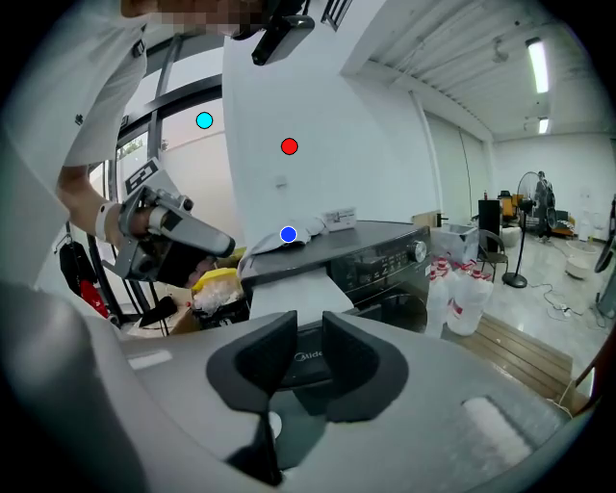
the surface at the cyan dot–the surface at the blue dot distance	172 centimeters.
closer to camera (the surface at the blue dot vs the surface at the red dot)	The surface at the blue dot.
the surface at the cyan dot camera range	108 centimeters.
